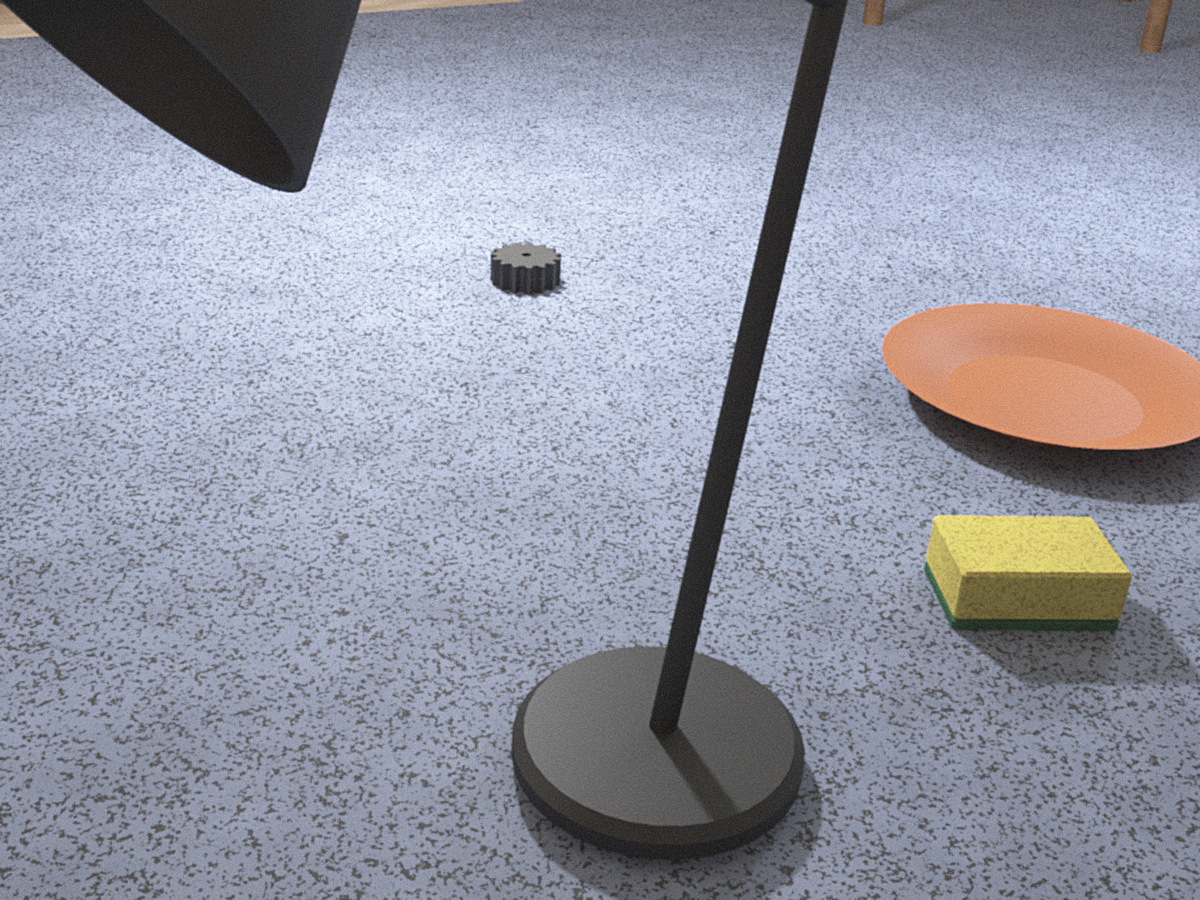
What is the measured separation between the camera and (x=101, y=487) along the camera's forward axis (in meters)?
0.768

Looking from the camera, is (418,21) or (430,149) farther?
(418,21)

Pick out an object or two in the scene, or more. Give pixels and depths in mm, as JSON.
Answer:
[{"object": "gear", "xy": [525, 268], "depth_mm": 1032}]

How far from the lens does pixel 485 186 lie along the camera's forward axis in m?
1.257

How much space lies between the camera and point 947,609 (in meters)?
0.695

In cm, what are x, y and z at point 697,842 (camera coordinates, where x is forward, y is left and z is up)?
(53.5, -3.8, -15.2)

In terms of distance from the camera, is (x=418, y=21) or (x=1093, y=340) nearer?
(x=1093, y=340)

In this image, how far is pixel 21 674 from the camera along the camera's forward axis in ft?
2.047

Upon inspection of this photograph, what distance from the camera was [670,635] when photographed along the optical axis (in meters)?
0.570

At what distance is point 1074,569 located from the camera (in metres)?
0.679

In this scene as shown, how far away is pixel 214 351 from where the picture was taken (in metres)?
0.927

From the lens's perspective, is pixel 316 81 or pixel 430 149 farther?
pixel 430 149

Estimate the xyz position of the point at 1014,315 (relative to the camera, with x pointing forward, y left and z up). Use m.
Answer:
(0.999, -0.299, 0.097)

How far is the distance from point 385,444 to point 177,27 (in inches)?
22.73

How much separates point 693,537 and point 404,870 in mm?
171

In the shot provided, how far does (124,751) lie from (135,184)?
75.5cm

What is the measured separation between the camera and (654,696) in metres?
0.604

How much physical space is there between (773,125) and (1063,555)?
889 millimetres
